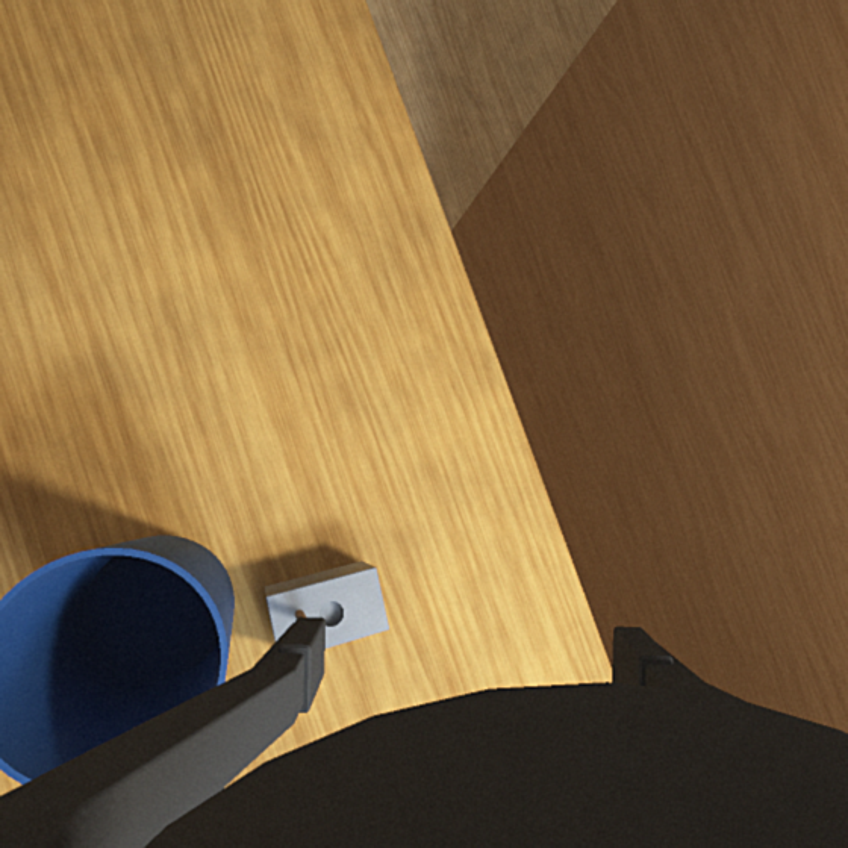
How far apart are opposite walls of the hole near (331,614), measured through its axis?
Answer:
Around 1.5 centimetres
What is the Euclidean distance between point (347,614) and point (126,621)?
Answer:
Around 13.4 centimetres
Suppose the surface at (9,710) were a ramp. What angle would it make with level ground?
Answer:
Around 90°
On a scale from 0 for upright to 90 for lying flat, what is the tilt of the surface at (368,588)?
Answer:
Around 90°
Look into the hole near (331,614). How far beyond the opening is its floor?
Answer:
Around 0.9 centimetres
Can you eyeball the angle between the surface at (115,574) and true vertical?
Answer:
Around 90°
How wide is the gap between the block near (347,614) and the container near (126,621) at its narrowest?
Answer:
Around 1.9 centimetres
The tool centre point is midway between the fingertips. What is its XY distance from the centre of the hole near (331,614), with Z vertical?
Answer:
Around 3.0 centimetres
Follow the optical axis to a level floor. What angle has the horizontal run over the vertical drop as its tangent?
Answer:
Around 18°
